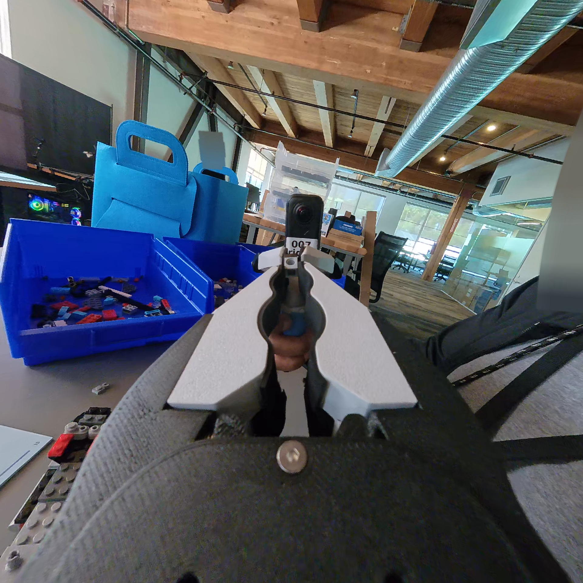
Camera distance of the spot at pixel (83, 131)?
It's 3465mm away.
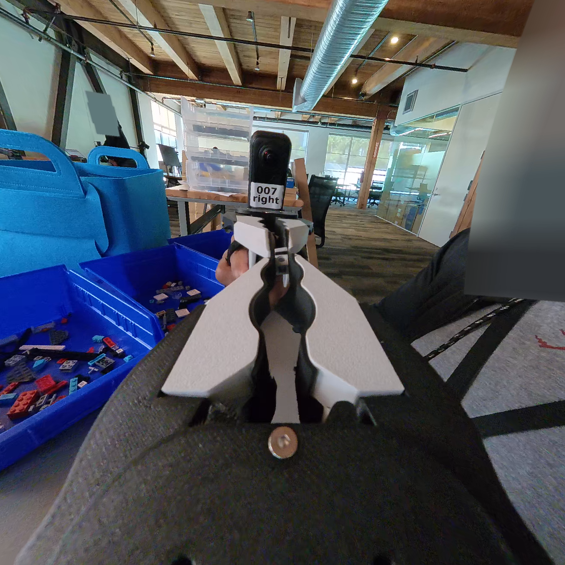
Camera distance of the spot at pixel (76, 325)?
It's 449mm away.
